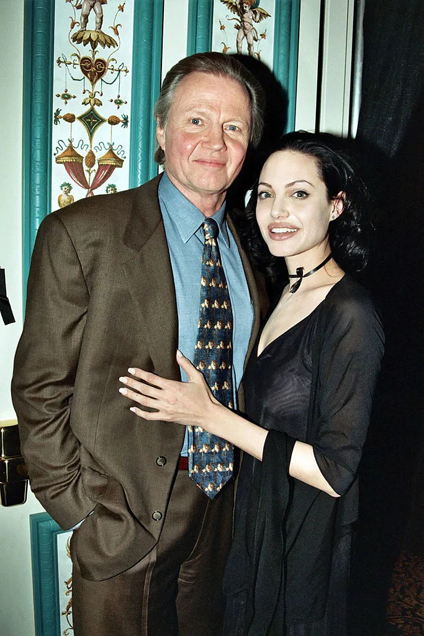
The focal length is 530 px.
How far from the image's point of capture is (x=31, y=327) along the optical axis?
3.97 feet

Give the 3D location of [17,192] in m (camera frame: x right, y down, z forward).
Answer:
(-0.51, -0.33, 1.40)

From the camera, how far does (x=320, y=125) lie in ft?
6.04

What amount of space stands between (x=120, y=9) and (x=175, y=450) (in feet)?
3.90

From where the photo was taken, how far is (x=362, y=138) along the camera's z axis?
162 centimetres

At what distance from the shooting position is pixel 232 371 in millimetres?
1406

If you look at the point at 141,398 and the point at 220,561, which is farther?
the point at 220,561

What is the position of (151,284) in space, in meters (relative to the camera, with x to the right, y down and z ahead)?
(-0.14, -0.08, 1.22)

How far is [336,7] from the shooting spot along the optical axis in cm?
173

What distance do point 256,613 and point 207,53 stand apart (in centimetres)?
136

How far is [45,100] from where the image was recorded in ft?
4.53

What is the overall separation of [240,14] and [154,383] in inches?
47.0

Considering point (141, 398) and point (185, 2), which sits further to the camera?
point (185, 2)

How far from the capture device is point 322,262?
1367 mm

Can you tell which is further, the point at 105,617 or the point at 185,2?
the point at 185,2

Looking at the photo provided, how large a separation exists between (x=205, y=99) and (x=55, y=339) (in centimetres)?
67

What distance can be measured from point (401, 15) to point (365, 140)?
334 millimetres

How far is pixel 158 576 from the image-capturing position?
1301 mm

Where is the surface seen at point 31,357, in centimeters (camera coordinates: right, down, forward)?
(-41, 9, 121)

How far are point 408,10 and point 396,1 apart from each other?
0.28 ft

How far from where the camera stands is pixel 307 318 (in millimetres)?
1283
